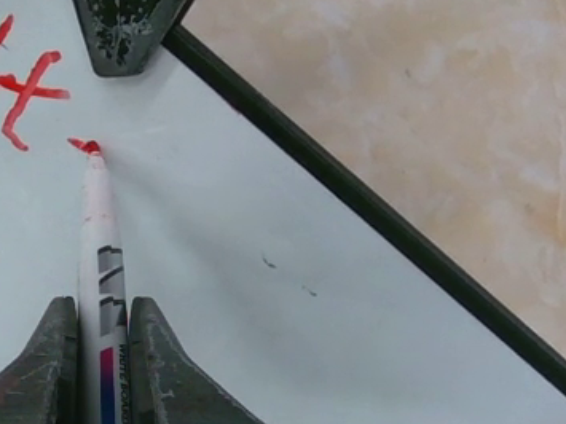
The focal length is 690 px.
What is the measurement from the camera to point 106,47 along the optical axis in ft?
0.511

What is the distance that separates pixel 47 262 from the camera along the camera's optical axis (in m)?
0.203

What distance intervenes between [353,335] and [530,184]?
0.864 ft

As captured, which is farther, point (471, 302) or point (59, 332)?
point (471, 302)

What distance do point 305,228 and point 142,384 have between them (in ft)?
0.296

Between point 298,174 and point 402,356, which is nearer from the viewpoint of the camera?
point 298,174

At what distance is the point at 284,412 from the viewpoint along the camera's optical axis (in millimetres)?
210

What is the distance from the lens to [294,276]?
18.5cm

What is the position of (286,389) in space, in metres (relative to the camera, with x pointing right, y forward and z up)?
(0.000, 0.205, -0.052)

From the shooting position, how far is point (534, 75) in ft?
1.426

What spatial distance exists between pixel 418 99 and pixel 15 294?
26.4 cm

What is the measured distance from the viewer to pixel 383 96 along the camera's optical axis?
1.301 feet

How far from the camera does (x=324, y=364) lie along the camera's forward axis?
0.648 ft

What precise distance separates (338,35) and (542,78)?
126 mm

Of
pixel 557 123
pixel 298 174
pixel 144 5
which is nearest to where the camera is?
pixel 144 5

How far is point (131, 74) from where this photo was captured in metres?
0.160

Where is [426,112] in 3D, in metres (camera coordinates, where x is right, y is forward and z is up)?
(0.076, 0.404, 0.055)

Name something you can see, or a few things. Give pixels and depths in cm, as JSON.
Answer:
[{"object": "slim marker", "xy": [96, 204], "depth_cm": 15.7}]
